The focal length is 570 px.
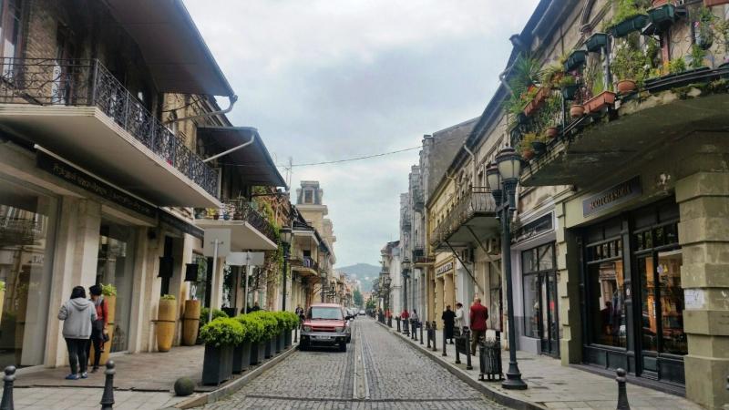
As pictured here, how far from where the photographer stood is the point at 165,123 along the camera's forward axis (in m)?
16.0

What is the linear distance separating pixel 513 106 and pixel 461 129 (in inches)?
1225

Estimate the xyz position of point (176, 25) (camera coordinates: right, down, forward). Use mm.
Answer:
(-3998, -3824, 12203)

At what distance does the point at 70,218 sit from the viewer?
12.0m

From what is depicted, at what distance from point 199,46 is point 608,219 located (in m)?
9.87

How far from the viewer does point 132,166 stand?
1209 centimetres

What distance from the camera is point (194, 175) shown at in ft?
51.4

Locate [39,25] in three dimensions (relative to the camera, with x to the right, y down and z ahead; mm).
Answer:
(-5864, -3232, 10367)

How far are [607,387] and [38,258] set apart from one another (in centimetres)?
1122

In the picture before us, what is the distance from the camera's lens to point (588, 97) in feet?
33.0

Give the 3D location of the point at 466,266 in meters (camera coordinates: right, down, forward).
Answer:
(4.61, 2.79, 26.05)

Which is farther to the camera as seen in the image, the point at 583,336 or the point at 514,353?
the point at 583,336

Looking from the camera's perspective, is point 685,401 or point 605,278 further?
point 605,278

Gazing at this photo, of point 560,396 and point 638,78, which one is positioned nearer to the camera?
point 638,78

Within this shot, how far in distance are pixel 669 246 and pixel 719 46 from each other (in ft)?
12.6

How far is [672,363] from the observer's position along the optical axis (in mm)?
10023

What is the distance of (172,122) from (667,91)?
12.6 metres

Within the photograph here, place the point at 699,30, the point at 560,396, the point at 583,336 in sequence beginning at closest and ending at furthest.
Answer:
the point at 699,30 < the point at 560,396 < the point at 583,336

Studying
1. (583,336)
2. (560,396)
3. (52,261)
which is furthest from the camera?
(583,336)

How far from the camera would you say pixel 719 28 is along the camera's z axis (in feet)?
25.2

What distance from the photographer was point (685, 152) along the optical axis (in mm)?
9148

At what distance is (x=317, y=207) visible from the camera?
79312mm

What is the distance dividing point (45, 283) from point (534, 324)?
1400cm
